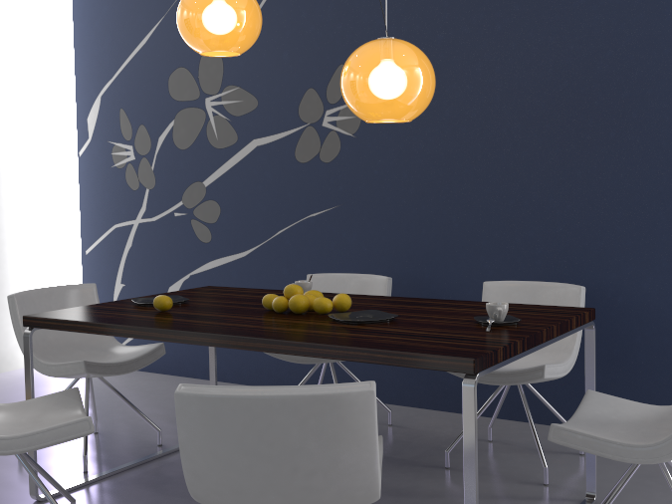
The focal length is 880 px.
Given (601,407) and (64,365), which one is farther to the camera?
(64,365)

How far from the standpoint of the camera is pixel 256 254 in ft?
18.6

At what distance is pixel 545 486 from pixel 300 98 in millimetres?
2774

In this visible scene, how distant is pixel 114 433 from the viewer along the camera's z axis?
15.6 ft

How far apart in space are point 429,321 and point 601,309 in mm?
1545

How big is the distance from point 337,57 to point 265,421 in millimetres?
3449

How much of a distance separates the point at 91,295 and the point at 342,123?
1.74m

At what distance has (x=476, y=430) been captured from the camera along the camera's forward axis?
258 cm

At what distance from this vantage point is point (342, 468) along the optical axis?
7.27 ft

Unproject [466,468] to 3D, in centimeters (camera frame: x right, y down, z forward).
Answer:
(38, 63, 260)

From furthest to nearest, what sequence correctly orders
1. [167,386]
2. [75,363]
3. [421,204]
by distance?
[167,386], [421,204], [75,363]

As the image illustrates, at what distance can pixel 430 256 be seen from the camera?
497 centimetres

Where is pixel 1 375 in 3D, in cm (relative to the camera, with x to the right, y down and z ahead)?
(-236, 87, 637)

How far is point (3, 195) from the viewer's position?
640 centimetres

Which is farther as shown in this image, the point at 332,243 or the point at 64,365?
the point at 332,243

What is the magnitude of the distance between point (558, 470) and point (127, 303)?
81.2 inches

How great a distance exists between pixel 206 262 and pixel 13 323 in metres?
1.76

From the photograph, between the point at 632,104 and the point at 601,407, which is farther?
the point at 632,104

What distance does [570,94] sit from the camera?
14.6ft

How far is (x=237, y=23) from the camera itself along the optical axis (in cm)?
359

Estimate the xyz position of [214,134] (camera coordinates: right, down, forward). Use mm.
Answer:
(-795, -768, 5802)

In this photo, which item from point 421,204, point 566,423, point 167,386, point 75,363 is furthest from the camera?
point 167,386

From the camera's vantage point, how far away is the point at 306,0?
5310 mm
